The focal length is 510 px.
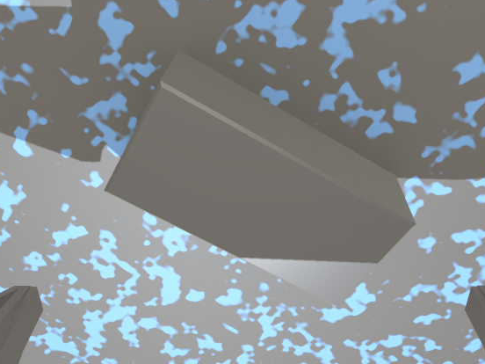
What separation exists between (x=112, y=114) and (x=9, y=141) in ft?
0.096

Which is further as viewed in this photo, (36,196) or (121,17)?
(36,196)

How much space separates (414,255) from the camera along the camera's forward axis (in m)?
0.142

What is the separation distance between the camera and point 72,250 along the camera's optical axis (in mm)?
148

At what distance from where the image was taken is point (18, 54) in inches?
4.71

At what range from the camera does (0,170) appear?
13.6 cm

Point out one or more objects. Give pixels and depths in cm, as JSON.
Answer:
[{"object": "block", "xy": [259, 183], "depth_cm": 10.6}]

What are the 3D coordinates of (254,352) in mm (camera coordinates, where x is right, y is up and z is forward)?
(4, -55, 164)

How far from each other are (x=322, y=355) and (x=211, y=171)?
3.47 inches

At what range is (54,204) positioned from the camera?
140 millimetres

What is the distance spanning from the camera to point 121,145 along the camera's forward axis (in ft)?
0.426

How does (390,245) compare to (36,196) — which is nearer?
(390,245)

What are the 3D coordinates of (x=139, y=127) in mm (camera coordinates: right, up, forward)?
(-21, 11, 102)

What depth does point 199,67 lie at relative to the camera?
0.114 m

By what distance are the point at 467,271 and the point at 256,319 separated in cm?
6.3

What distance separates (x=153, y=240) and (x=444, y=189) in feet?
0.262

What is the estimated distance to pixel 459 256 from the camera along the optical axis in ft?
0.463
